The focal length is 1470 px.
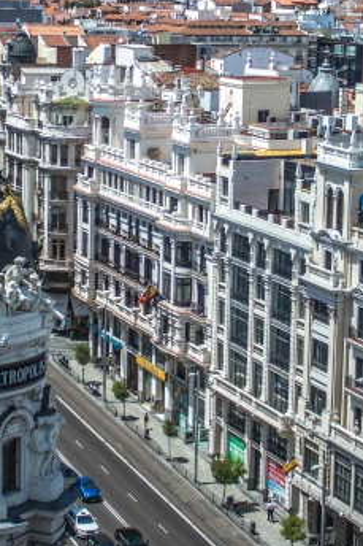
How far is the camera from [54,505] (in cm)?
5856

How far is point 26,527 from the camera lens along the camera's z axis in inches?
2254

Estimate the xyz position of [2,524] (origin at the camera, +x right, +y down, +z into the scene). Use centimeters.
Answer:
(-677, 946, 5603)

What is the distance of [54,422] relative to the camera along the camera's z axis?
59.0 metres

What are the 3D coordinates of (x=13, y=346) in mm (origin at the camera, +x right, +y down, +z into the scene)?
(-6448, 2825, 56493)

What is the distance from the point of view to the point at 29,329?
57004mm

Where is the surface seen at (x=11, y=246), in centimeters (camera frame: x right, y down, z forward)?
(-674, -103, 5828)

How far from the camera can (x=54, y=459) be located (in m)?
59.6

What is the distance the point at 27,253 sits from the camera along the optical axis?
5957cm

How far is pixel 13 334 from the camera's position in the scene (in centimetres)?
5640

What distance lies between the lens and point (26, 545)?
191ft

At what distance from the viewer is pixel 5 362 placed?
5649 cm
